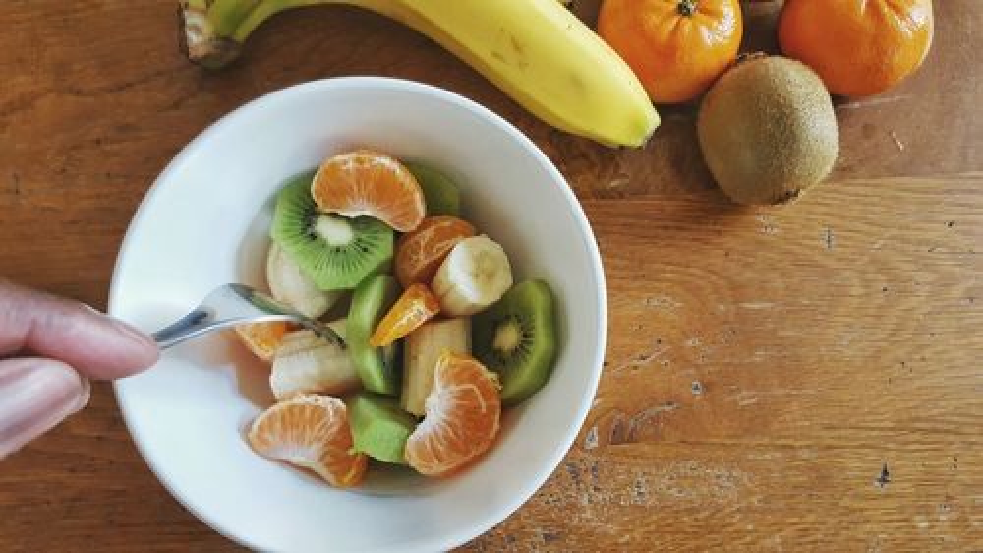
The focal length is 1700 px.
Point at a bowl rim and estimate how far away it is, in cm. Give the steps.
Pixel: (510, 132)
Opposite edges: (195, 136), (577, 431)
Span in the image = sqrt((577 - 195)^2 + (431 - 136)^2) = 483 px
True span ≈ 16.4 cm
Depth = focal length * true span / span in the image = 1700 * 16.4 / 483 = 57.7 cm
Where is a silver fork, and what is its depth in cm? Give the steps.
Pixel: (234, 313)
Opposite edges: (152, 335), (337, 333)
Span in the image = sqrt((337 - 152)^2 + (335 - 333)^2) = 185 px
True span ≈ 6.6 cm
Depth = focal length * true span / span in the image = 1700 * 6.6 / 185 = 60.6 cm
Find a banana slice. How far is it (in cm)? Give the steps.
Pixel: (429, 355)
Opposite edges: (402, 404), (459, 317)
Span in the image = sqrt((459 - 402)^2 + (404 - 317)^2) = 104 px
True span ≈ 3.7 cm
Depth = focal length * true span / span in the image = 1700 * 3.7 / 104 = 60.5 cm
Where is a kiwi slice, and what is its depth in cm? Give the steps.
Pixel: (518, 339)
Opposite edges: (512, 404), (523, 282)
Span in the image = sqrt((523 - 512)^2 + (404 - 282)^2) = 122 px
True span ≈ 4.4 cm
Depth = focal length * true span / span in the image = 1700 * 4.4 / 122 = 61.3 cm
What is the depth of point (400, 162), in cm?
62.7
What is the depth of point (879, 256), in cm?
66.7
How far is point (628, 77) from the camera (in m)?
0.634
